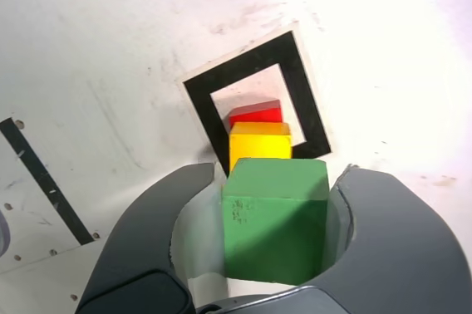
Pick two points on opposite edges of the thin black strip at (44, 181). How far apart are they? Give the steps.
Real size ≈ 15.0 cm
Edges: (3, 121), (87, 243)
Apparent size = √((87 - 3)² + (243 - 121)²) = 148 px
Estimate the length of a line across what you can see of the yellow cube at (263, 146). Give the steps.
Real size ≈ 4.0 cm
Edges: (229, 146), (291, 146)
Apparent size = 291 - 229 = 62 px
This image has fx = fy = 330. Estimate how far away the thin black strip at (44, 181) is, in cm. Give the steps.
Depth = focal length × real size / apparent size = 330 × 15.0 / 148 = 33.4 cm
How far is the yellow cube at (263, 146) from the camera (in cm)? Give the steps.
Depth = focal length × real size / apparent size = 330 × 4.0 / 62 = 21.3 cm
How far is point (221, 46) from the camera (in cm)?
26.3
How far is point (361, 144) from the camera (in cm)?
28.1
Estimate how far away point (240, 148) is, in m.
0.214
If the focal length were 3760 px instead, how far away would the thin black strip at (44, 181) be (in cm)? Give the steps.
Depth = focal length × real size / apparent size = 3760 × 15.0 / 148 = 381.1 cm
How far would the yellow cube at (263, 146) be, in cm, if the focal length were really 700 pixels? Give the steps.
Depth = focal length × real size / apparent size = 700 × 4.0 / 62 = 45.2 cm
